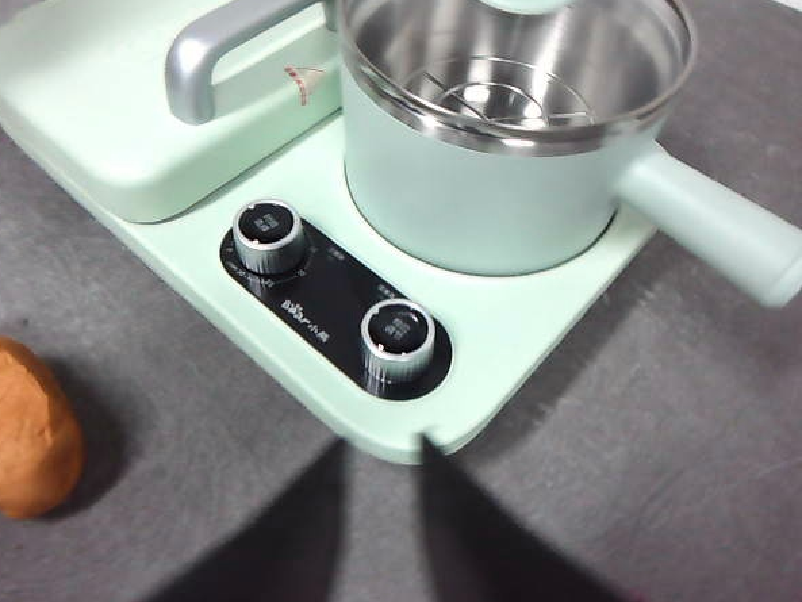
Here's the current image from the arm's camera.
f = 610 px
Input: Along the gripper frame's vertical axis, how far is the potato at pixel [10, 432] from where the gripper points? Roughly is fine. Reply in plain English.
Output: The up/down offset of the potato at pixel [10, 432] from the tool axis, in the gripper's own frame, is 7 cm down.
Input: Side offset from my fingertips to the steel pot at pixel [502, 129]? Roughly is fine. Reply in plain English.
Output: Lining my fingers up with the steel pot at pixel [502, 129] takes a sideways move of 5 cm right.
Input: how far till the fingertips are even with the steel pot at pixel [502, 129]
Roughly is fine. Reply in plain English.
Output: Along the gripper's pointing direction, the steel pot at pixel [502, 129] lies ahead of the fingertips by 14 cm.
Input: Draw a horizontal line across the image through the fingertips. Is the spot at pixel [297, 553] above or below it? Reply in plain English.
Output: In the image, the spot at pixel [297, 553] is below the fingertips.
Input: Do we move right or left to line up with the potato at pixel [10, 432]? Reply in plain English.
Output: In this image, the potato at pixel [10, 432] sits on the gripper's left.
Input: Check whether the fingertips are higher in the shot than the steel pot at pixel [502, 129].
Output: No.
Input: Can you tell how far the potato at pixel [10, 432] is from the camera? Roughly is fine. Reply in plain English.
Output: The range from the camera to the potato at pixel [10, 432] is 26 cm.
